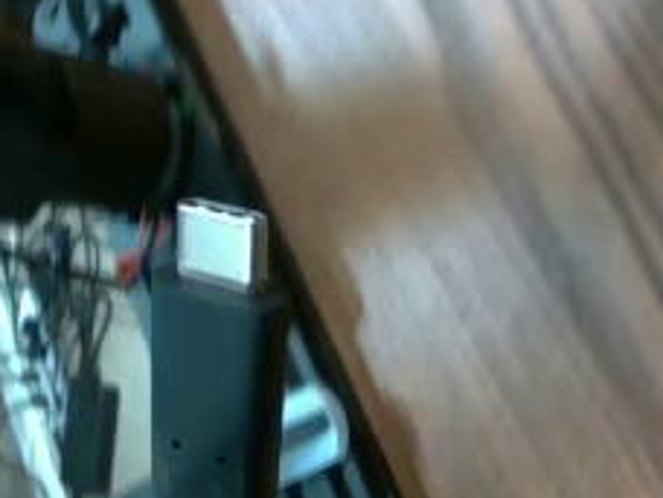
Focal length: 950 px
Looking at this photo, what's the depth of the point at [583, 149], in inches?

About 11.9 in

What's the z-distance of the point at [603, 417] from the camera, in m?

About 0.298 m

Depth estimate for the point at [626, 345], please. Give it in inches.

About 11.6 in

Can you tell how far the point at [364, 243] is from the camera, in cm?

About 35.1 cm

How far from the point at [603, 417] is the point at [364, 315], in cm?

About 9.1 cm

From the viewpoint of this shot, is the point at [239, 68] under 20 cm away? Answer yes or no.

No

